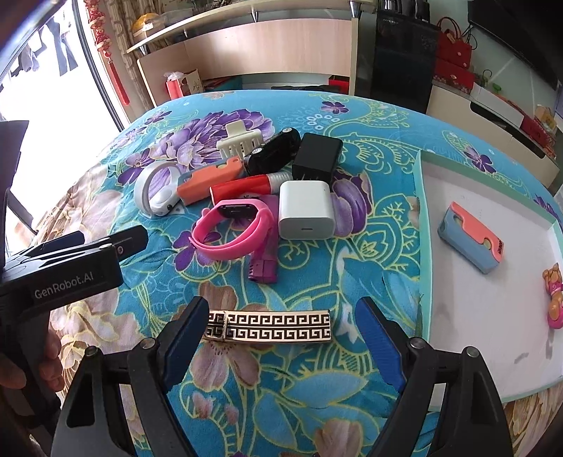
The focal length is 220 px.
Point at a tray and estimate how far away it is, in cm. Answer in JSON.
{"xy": [456, 286], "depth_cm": 12.6}
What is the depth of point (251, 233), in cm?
14.7
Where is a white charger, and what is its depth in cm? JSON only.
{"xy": [305, 216], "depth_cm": 14.9}
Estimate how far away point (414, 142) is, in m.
0.223
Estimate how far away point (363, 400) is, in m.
0.099
